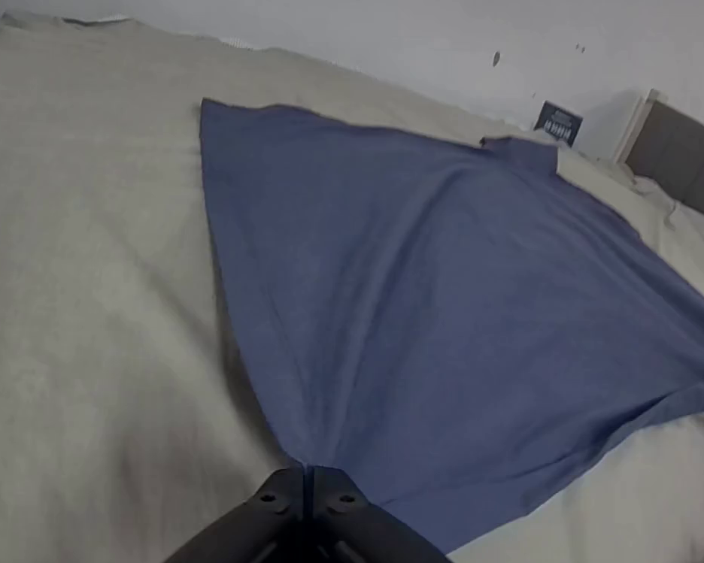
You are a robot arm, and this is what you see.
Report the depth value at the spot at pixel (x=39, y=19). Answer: around 67.7 cm
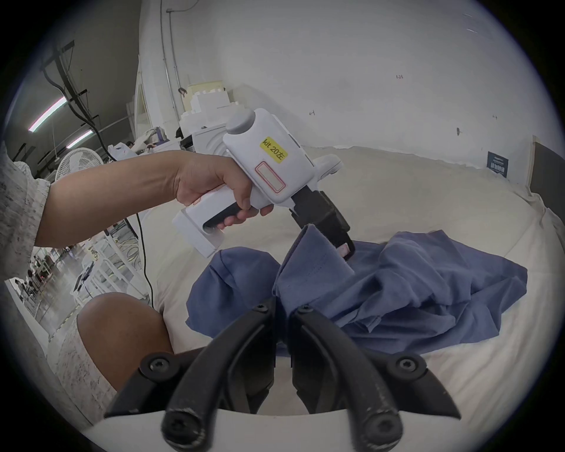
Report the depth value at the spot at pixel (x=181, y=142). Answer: around 102.5 cm
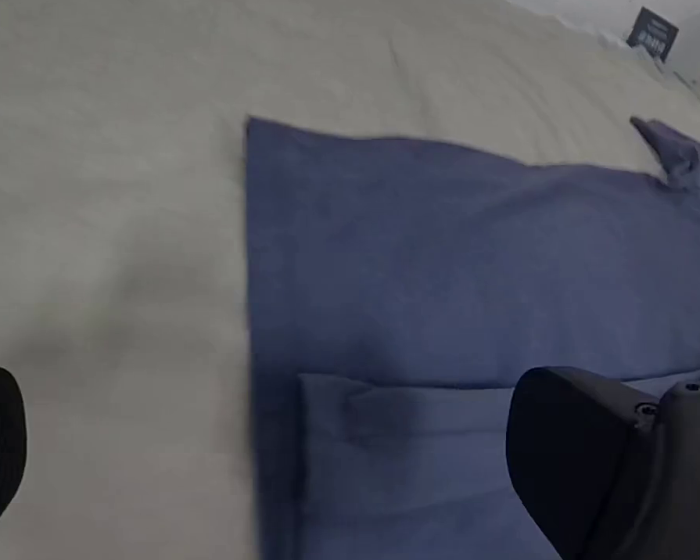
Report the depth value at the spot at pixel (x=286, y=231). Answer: around 21.1 cm
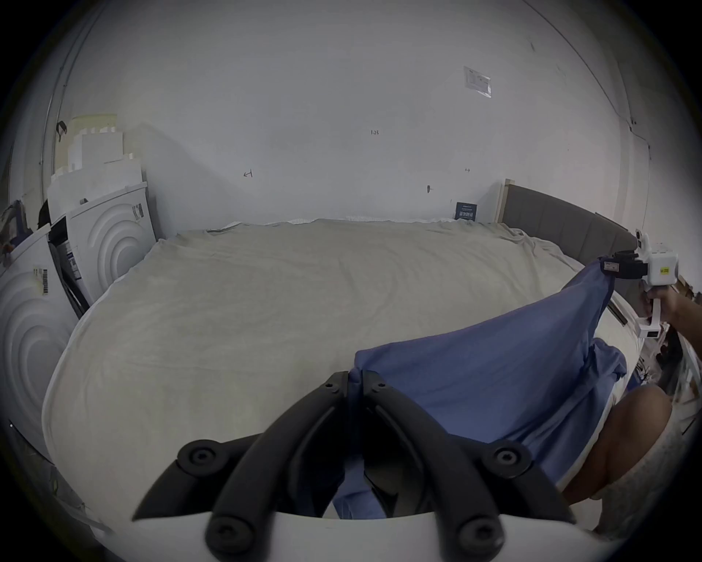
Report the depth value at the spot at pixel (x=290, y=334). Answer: around 33.3 cm
